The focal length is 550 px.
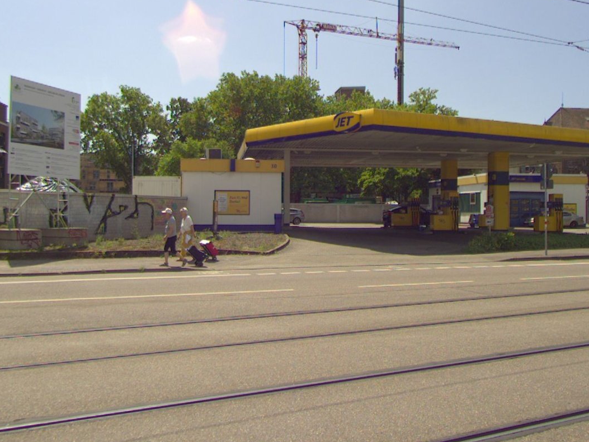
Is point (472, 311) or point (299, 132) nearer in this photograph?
point (472, 311)

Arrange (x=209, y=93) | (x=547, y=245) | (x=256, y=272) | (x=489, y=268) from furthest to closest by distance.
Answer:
(x=209, y=93) → (x=547, y=245) → (x=489, y=268) → (x=256, y=272)

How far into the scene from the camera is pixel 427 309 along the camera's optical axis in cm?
839

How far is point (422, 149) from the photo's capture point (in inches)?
1409

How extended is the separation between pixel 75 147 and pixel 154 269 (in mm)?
8470

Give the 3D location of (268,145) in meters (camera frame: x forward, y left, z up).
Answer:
(33.69, 1.61, 4.46)

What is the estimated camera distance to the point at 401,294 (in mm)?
9627

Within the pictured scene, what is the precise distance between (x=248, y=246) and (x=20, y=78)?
914 cm

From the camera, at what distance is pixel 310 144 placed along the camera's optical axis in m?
31.9

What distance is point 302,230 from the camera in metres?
26.9

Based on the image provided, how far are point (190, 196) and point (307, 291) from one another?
19.1m

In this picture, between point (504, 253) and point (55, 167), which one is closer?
point (55, 167)

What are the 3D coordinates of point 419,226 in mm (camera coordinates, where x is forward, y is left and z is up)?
(32553, -7188, -266)

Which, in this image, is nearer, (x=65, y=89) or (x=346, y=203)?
(x=65, y=89)

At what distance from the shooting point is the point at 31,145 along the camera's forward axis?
1761 cm

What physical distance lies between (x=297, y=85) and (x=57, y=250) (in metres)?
55.5

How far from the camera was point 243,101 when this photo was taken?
2801 inches

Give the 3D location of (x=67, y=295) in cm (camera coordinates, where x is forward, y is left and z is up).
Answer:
(866, 365, -116)

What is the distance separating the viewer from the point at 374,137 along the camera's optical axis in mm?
29880

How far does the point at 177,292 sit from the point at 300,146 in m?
25.4

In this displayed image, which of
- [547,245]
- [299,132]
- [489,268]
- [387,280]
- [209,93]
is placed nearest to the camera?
[387,280]

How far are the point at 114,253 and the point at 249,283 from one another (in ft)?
24.3

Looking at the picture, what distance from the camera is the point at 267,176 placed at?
28249 millimetres
